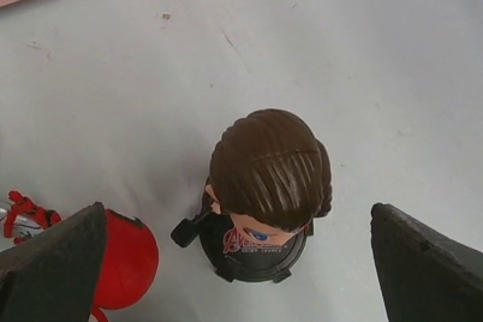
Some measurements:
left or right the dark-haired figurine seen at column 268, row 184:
Right
